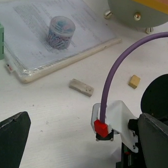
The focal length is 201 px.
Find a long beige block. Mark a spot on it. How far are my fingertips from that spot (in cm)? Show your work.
Where the fingertips would meet: at (83, 117), depth ≈ 14.9 cm
Long beige block: at (81, 87), depth ≈ 44.7 cm
Forward = object depth − fingertip depth = 44.7 − 14.9 = 29.8 cm
Right of the fingertips ≈ -1.4 cm
Down from the fingertips ≈ -3.3 cm
Straight-line distance = √(forward² + right² + down²) = √(29.8² + (-1.4)² + (-3.3)²) = 30.0 cm
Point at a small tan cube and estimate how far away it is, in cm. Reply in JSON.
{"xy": [135, 81], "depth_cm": 51.5}
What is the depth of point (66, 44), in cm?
48.9
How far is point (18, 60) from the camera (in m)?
0.42
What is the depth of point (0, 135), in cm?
10.5
